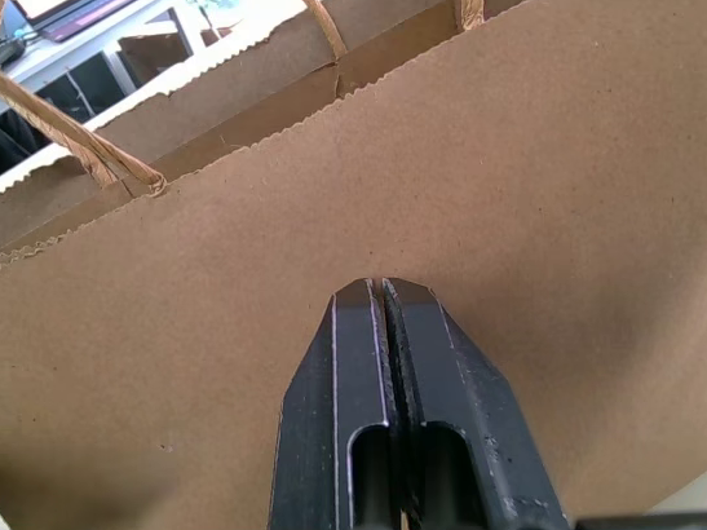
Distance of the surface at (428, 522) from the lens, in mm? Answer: 61 millimeters
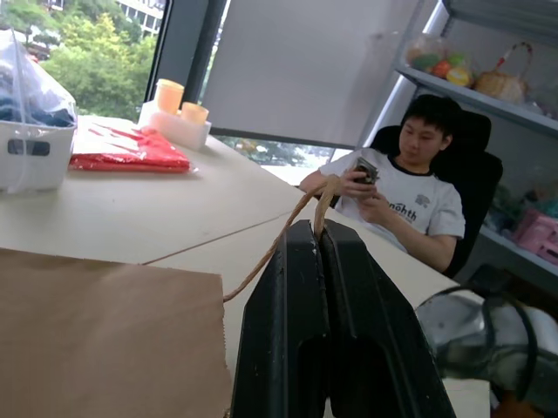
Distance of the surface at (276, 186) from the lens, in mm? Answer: 804 millimeters
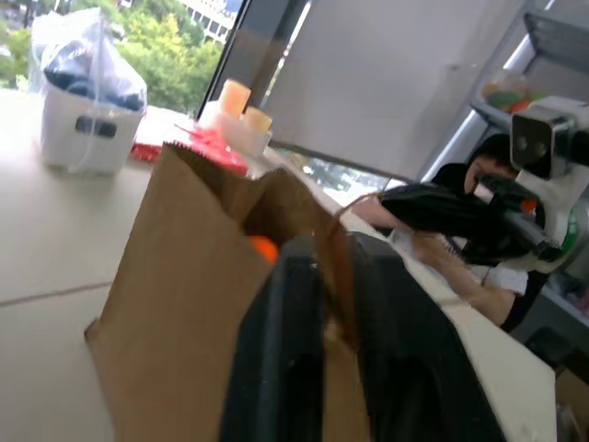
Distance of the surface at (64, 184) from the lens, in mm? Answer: 406 millimeters
